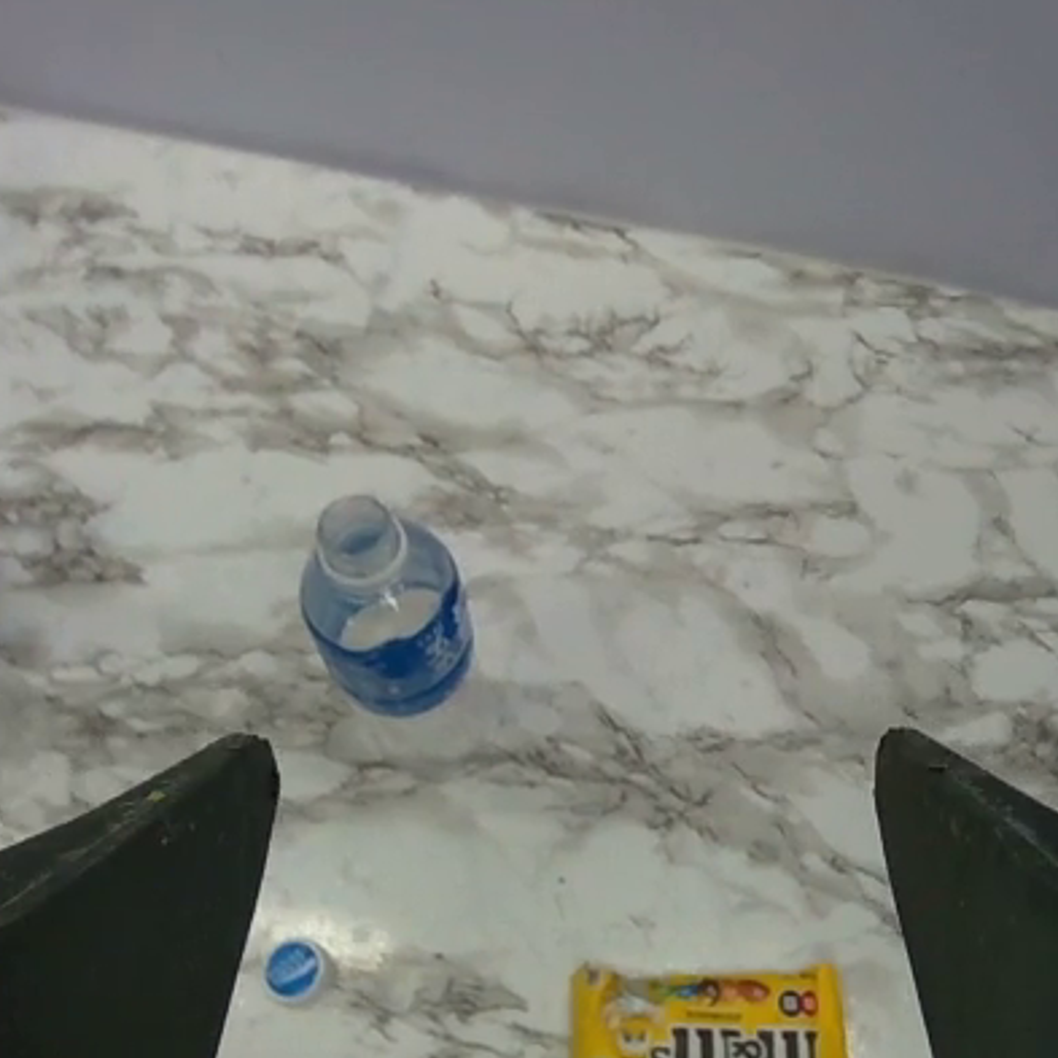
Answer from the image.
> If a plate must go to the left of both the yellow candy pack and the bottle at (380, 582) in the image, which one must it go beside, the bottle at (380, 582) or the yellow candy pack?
The bottle.
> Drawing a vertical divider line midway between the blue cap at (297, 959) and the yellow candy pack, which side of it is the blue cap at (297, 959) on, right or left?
Left.
